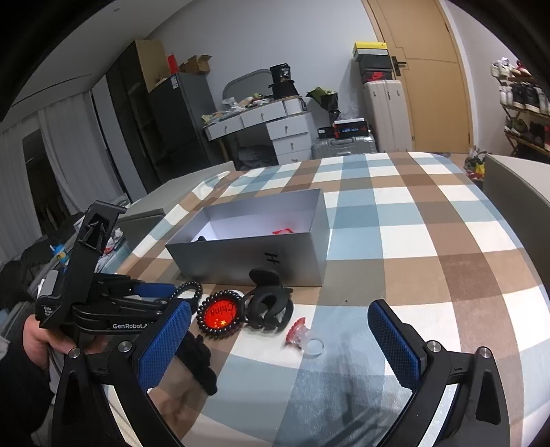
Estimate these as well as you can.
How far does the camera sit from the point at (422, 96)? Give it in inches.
About 53.3 in.
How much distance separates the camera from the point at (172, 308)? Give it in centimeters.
The point at (172, 308) sits about 9.3 cm away.
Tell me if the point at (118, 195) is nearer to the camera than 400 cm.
yes
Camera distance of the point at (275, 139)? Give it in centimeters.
Depth: 166.2 cm.
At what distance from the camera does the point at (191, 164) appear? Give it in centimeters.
I'd estimate 200.4 cm.
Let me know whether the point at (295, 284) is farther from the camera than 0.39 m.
no
